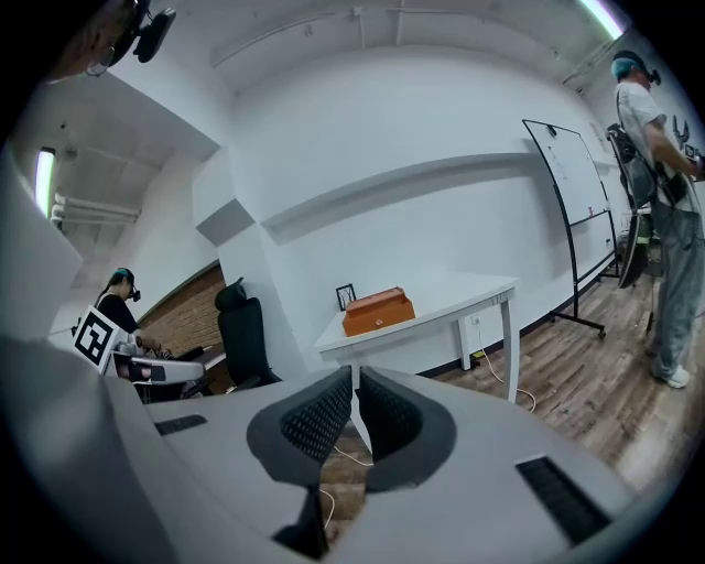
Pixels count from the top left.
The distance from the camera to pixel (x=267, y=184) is 98.6 cm.
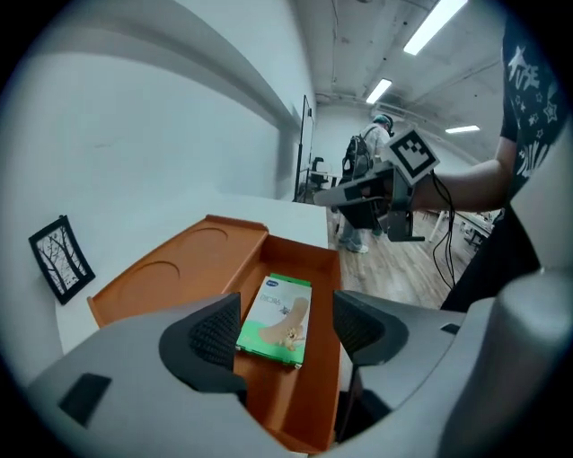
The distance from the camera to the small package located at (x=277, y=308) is 15.9 cm.
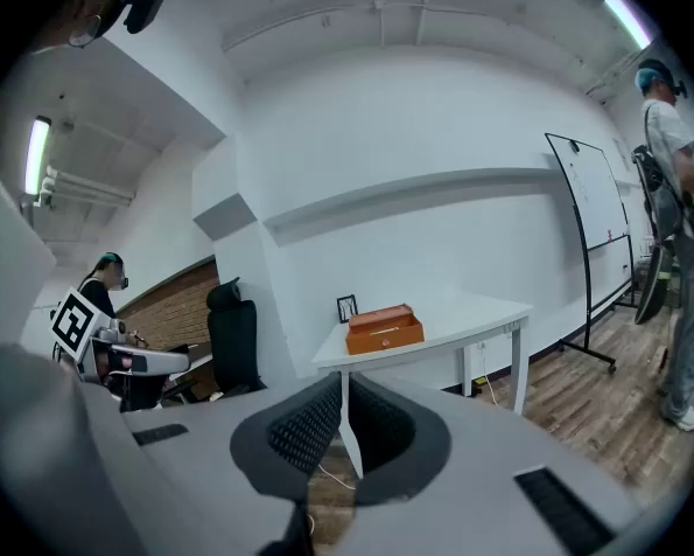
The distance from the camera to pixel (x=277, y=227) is 120.1 cm.
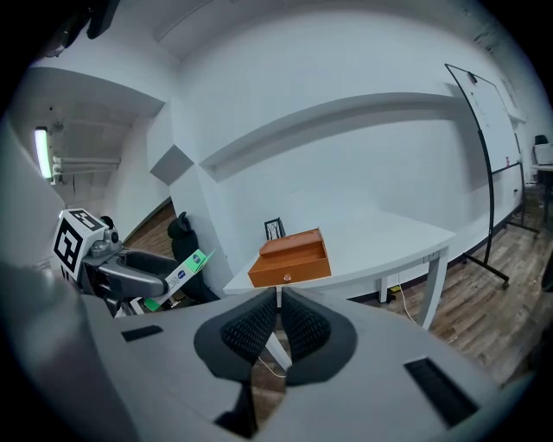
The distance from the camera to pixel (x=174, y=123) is 70.2 cm.
